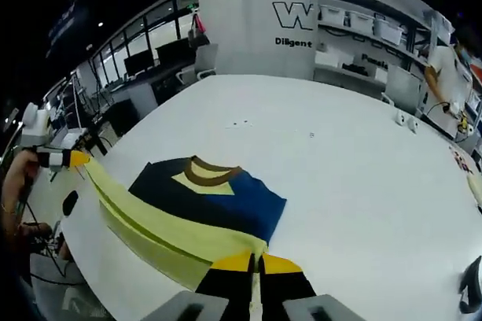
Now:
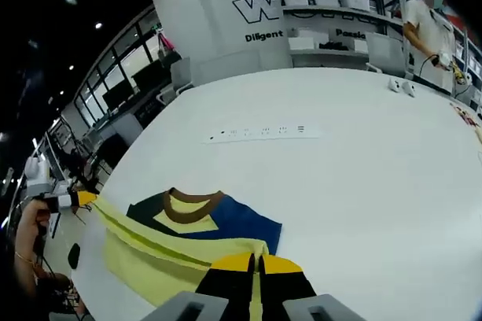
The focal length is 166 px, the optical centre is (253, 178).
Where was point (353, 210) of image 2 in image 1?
[341, 203]
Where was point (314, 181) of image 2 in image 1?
[315, 176]
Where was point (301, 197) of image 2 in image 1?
[303, 185]
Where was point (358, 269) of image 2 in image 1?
[339, 247]
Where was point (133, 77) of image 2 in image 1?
[157, 49]
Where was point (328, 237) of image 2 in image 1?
[319, 217]
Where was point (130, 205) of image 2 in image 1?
[148, 164]
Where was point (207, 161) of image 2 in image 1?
[229, 141]
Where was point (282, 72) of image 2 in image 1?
[303, 83]
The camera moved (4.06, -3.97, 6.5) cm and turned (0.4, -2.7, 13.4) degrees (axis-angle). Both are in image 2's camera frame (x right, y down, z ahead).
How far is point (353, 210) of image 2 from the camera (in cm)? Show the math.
Same point in image 1: (341, 203)
Lens distortion: too large to triangulate
Depth by eye ≈ 21.4 cm
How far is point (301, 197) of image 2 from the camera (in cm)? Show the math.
Same point in image 1: (303, 185)
Lens distortion: small
Corrected for the turn = (303, 185) rotated by (-0.4, 2.7, -13.4) degrees = (312, 173)
Shift in y = 173 − 197 = -24 px
Pixels from centre = 173 − 178 = -5 px
Depth = (focal length × move down − pixels from centre × move ahead) ÷ shift = (166 × (-3.97) − (-5) × 6.5) ÷ (-24) = (-659.02 − (-32.5)) ÷ (-24) = -626.52 ÷ (-24) = 26.1 cm
